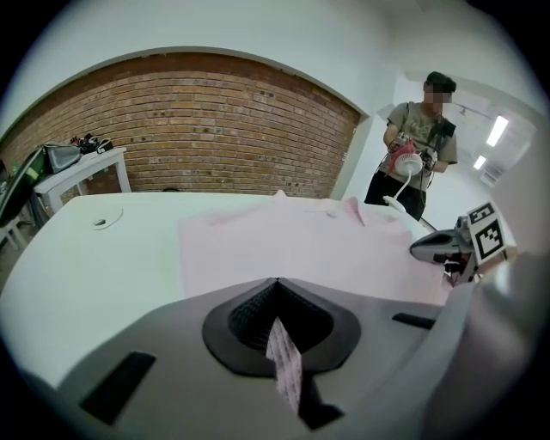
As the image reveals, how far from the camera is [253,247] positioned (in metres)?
0.144

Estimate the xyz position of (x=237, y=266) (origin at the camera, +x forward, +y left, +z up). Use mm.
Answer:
(126, 39, -53)

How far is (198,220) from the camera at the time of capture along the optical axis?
0.155m

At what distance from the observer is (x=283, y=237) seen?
16.1cm

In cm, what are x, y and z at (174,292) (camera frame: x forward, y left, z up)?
(8.5, 8.5, -6.6)

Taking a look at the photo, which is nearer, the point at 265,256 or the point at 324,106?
the point at 265,256

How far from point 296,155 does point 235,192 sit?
0.698 m

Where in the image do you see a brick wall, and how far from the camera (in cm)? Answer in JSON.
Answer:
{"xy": [215, 129], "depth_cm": 82.8}

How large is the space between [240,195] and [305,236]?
14.3 centimetres

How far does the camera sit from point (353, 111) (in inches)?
41.88

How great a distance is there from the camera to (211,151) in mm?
917

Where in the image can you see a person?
(421,129)

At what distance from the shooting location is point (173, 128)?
698 mm

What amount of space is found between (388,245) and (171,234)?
0.348 meters

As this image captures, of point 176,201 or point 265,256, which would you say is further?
point 176,201

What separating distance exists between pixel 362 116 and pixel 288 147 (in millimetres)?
1008

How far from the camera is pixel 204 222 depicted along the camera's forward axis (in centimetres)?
15.4

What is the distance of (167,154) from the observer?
781mm

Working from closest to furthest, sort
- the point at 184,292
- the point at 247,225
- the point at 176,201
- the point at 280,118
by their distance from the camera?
the point at 184,292, the point at 247,225, the point at 176,201, the point at 280,118
